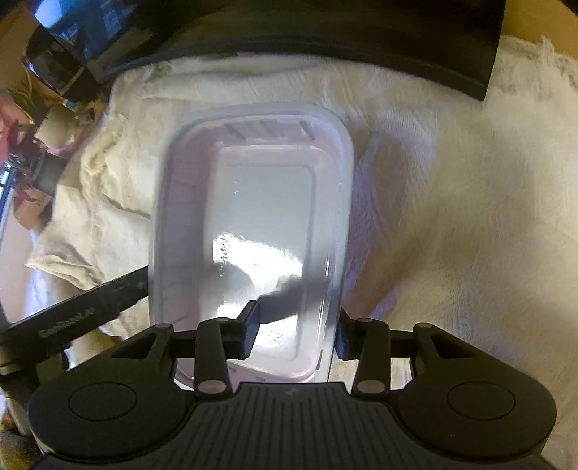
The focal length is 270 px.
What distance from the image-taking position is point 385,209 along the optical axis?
0.688ft

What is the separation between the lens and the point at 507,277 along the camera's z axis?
0.641ft

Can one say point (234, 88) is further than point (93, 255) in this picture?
No

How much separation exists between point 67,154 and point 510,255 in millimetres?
901

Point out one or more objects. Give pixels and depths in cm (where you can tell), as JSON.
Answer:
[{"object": "white cloth", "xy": [451, 216], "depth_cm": 21.5}, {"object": "clear plastic container", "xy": [253, 216]}]

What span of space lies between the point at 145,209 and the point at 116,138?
0.178 metres

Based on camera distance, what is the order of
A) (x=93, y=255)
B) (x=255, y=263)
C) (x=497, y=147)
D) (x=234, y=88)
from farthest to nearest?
(x=93, y=255) > (x=234, y=88) > (x=497, y=147) > (x=255, y=263)

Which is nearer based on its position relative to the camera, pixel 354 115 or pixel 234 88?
pixel 354 115

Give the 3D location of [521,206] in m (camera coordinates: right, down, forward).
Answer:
(0.221, -0.035, 0.190)

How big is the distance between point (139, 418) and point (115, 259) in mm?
405

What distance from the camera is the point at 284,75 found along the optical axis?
23.2 centimetres

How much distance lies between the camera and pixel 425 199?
205 millimetres

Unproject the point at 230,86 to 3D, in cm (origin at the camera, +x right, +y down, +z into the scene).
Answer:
(-6.9, -17.6, 26.5)

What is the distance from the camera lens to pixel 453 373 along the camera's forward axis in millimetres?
55

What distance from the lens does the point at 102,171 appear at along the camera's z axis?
40.6cm

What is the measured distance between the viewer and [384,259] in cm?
21.5

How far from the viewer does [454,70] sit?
14.2cm

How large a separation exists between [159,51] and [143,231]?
266 mm
